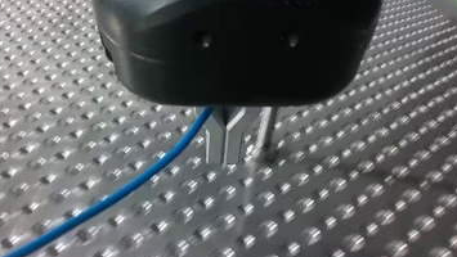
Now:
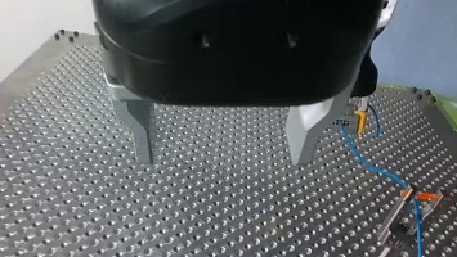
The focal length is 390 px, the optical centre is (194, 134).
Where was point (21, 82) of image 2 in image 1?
out of view
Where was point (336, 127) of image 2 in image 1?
out of view
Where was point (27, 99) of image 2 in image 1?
out of view
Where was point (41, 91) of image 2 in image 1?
out of view
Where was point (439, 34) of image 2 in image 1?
out of view
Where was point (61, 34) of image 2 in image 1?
out of view
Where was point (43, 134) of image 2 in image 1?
out of view
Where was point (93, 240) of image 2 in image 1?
out of view
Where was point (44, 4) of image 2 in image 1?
out of view
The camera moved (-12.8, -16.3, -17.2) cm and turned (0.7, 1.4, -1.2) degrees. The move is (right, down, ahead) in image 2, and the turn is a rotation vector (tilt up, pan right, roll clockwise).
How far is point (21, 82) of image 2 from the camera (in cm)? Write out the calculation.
In image 1: out of view, so can't triangulate
Depth ≈ 66.9 cm
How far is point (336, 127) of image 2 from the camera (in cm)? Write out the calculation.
In image 1: out of view, so can't triangulate
Depth ≈ 68.1 cm
